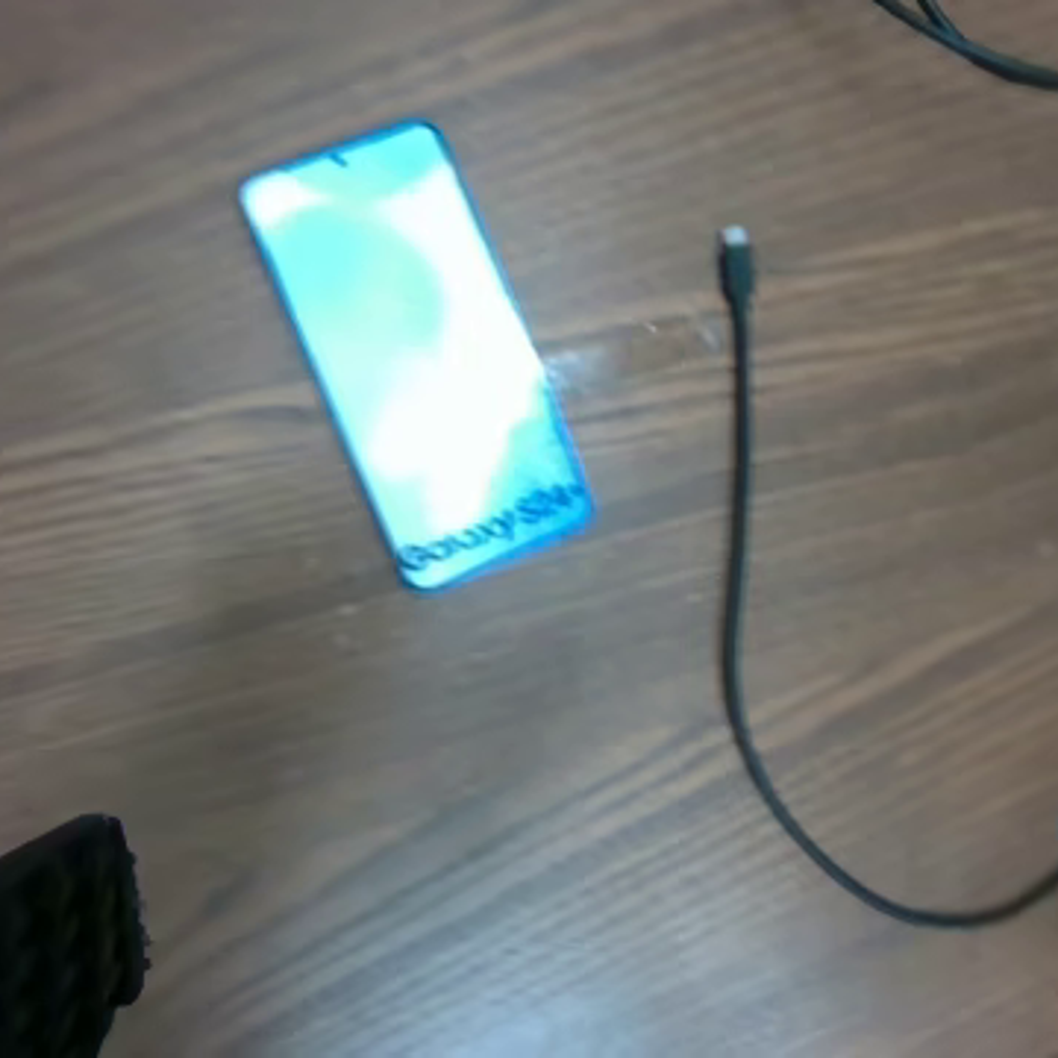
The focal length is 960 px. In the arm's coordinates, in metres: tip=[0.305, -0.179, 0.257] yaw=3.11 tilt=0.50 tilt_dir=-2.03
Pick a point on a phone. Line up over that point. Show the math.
Phone: at (415, 351)
Going straight down, the gripper lands at: (435, 619)
Offset right in the picture ≈ -0.009 m
Offset up in the picture ≈ 0.097 m
Picture right, in the arm's axes = (cos(yaw), sin(yaw)) = (cos(3.11), sin(3.11)) = (-1.000, 0.032)
Picture up, in the arm's axes = (-sin(yaw), cos(yaw)) = (-0.032, -1.000)
Move = offset right * picture right + offset up * picture up = -0.009 * (-1.000, 0.032) + 0.097 * (-0.032, -1.000) = (0.006, -0.097) m
New position = tip + move = (0.305, -0.179) + (0.006, -0.097) = (0.311, -0.276) m
Distance to move = sqrt(0.006^2 + (-0.097)^2) = 0.097 m
Lined up before the move (within 0.02 m)? 0.097 >= 0.02, so no
